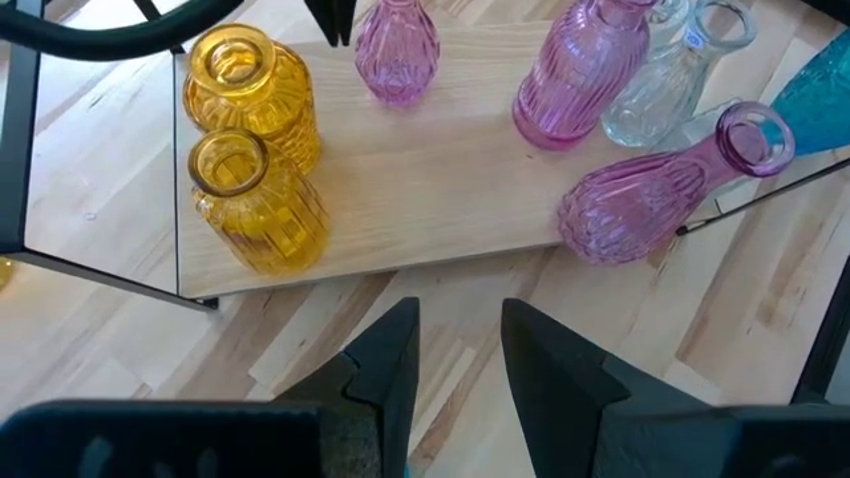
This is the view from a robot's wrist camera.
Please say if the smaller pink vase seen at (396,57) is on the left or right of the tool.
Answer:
Easy: left.
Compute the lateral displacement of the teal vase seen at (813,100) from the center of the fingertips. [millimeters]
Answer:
I'd say 308 mm right.
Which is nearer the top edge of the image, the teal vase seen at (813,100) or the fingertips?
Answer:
The teal vase seen at (813,100) is closer to the top edge than the fingertips.
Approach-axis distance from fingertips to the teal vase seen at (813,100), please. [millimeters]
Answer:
Still 276 mm.
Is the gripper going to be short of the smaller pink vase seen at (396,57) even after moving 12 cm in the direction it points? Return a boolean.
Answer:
True
